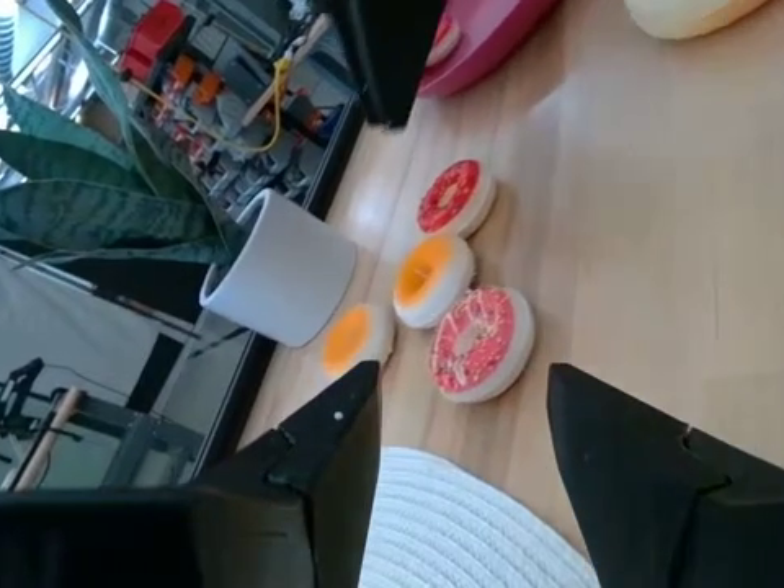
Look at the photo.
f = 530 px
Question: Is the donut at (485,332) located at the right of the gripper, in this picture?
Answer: Yep

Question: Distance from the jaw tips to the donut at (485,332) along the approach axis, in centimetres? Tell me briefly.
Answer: 8.7 centimeters along the approach axis.

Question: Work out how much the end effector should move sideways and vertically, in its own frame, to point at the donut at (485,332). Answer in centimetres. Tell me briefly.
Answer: The gripper should go 1.5 centimeters right and 2.4 centimeters down.

